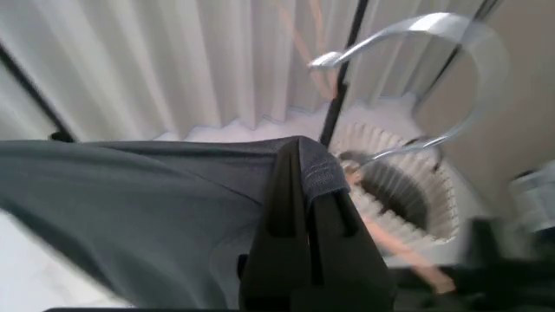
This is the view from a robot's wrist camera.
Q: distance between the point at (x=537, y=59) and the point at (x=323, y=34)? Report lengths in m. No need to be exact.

0.88 metres.

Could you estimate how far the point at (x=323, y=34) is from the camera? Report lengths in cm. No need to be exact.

130 centimetres.

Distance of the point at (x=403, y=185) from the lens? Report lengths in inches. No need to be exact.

45 inches.

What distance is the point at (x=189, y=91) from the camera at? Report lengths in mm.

1401 millimetres.

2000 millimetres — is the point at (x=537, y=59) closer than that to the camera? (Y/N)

Y.

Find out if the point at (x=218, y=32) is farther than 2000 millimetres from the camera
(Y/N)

N.

